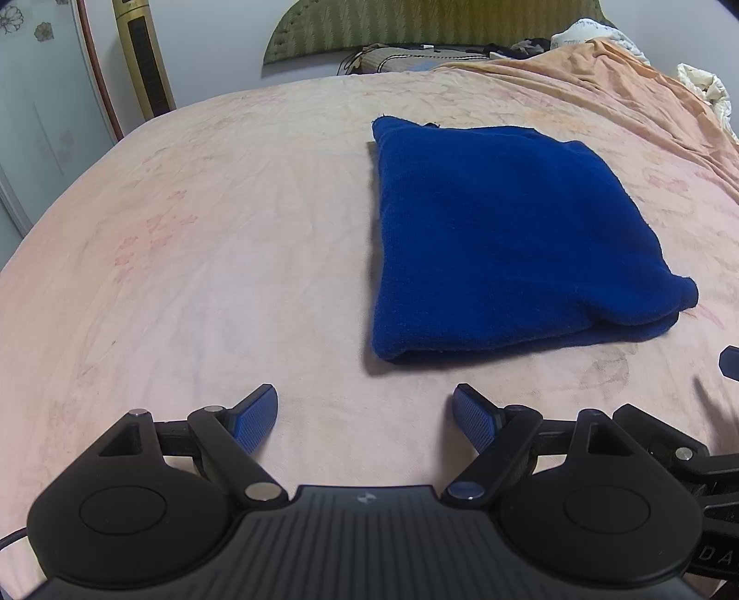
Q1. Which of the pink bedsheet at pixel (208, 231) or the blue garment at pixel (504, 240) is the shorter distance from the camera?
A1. Should be the blue garment.

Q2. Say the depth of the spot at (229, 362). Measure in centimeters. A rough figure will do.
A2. The depth is 18 centimeters.

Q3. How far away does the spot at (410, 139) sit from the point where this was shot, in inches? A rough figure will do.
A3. Maybe 10 inches.

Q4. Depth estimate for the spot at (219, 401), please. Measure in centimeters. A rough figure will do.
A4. Looks like 16 centimeters.

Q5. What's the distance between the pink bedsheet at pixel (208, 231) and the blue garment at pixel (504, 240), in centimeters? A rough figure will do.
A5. Roughly 23 centimeters.

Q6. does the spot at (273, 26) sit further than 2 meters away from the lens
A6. No.

